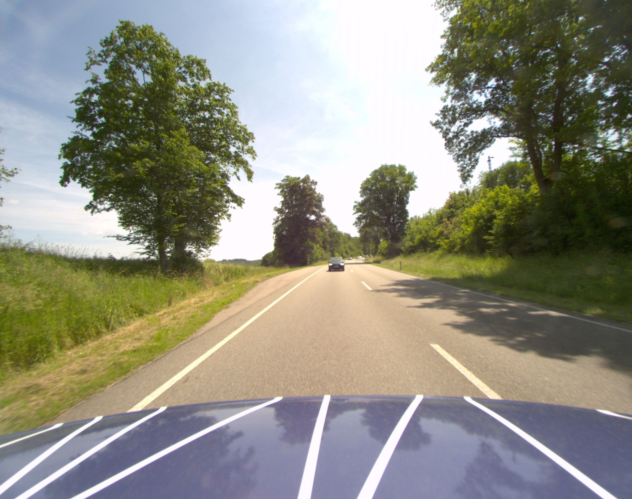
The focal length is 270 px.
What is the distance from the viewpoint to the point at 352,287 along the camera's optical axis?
47.4 ft

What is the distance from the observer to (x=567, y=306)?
7.26 meters

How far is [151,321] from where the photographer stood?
25.8 ft

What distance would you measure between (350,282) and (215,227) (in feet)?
35.4

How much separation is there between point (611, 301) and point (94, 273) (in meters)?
18.1

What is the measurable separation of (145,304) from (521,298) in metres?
13.1

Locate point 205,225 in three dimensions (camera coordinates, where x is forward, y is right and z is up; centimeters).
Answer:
(1863, -734, 159)

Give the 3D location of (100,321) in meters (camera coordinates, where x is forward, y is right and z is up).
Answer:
(7.56, -5.78, -1.94)

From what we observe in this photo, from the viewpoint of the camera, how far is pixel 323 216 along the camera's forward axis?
56.4 metres

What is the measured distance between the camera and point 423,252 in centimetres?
3826

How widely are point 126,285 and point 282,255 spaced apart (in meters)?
59.2

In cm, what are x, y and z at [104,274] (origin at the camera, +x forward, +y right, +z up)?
(1121, -836, -99)

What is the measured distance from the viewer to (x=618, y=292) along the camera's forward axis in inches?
304

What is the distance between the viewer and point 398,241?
61395 millimetres

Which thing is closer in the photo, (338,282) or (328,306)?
(328,306)

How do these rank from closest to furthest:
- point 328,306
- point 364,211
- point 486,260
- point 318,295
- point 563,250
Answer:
1. point 328,306
2. point 318,295
3. point 563,250
4. point 486,260
5. point 364,211

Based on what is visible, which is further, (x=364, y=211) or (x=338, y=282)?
(x=364, y=211)

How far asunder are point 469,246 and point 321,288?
60.7 ft

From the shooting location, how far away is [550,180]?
19226 mm

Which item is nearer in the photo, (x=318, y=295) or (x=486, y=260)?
(x=318, y=295)

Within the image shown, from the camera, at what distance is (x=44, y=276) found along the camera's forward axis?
802 cm

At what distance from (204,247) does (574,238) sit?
23409 mm

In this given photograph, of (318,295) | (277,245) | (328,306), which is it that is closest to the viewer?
(328,306)
